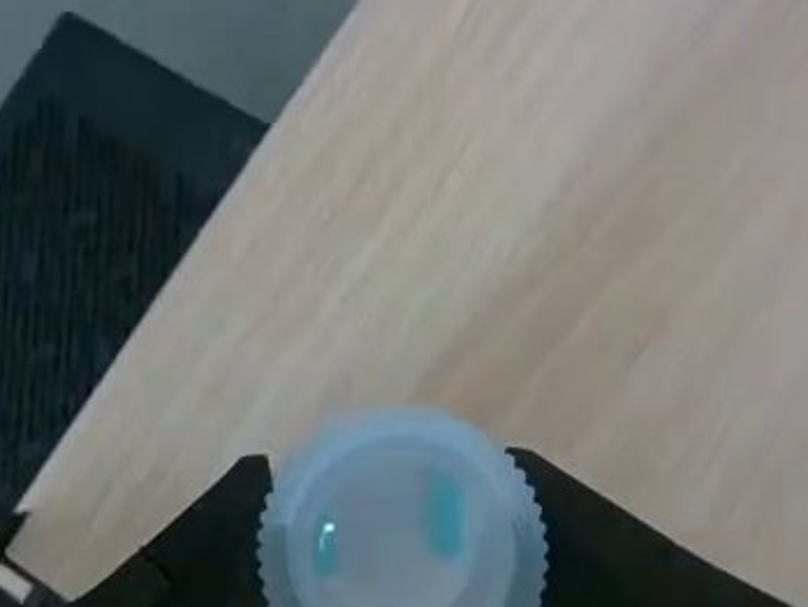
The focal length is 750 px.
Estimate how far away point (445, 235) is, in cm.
14.0
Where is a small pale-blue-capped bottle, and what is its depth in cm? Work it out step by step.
Position in the image: (401, 524)
Endpoints: (265, 582), (541, 521)
Apparent size = sqrt((541 - 265)**2 + (582 - 521)**2) = 283 px
Physical size ~ 3.2 cm
Depth = focal length * physical size / apparent size = 750 * 3.2 / 283 = 8.5 cm
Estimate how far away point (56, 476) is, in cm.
13.9
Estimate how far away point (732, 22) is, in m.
0.141
